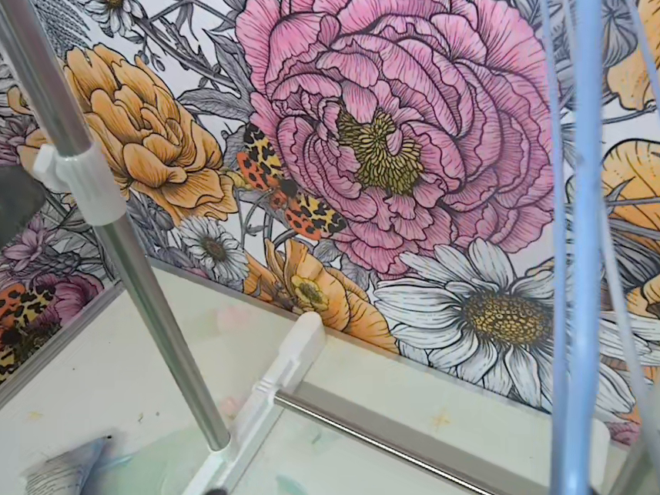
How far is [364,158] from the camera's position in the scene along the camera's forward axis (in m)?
0.531

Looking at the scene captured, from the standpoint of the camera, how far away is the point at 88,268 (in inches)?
34.27

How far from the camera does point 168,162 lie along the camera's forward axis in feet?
2.362

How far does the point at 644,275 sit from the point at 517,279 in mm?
123

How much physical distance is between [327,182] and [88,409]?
414 millimetres

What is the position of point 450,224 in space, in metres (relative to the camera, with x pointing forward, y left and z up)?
(0.524, -0.126, 0.022)

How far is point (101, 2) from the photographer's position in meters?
0.596

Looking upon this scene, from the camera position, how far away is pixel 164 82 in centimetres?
62.4

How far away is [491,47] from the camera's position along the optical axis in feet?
1.275

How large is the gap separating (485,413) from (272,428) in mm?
261

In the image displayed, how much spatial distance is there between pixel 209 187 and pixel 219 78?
0.171 m

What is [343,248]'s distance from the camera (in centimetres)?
64.2

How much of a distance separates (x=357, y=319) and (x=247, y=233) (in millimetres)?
188

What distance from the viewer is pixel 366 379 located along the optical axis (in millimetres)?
688

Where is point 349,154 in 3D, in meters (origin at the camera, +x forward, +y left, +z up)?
(0.539, -0.023, 0.091)

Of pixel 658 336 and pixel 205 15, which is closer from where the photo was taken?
pixel 658 336

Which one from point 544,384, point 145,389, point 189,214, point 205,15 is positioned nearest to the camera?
point 205,15

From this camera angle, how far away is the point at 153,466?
649mm

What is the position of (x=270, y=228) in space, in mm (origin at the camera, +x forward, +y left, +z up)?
(697, 74, 25)

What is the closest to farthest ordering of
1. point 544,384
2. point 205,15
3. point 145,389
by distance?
point 205,15, point 544,384, point 145,389

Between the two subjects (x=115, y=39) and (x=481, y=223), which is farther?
(x=115, y=39)

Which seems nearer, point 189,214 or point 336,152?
point 336,152

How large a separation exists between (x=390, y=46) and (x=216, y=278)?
518 millimetres
